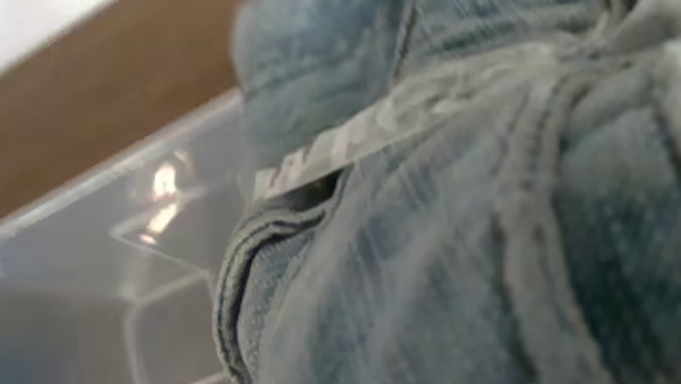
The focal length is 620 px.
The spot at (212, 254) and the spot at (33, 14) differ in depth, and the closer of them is the spot at (212, 254).
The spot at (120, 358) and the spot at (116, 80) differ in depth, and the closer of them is the spot at (120, 358).
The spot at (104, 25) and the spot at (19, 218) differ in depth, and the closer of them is the spot at (19, 218).
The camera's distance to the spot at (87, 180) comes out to 29 centimetres.
